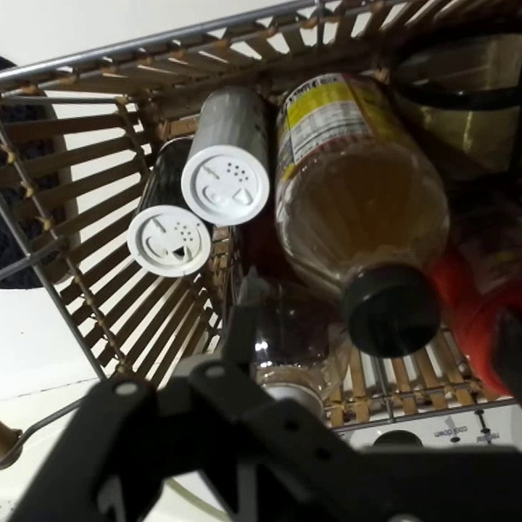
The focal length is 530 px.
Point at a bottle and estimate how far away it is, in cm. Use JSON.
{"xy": [361, 201], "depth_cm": 20.2}
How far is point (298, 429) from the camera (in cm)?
9.2
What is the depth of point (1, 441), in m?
0.285
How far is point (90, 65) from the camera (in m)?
0.225
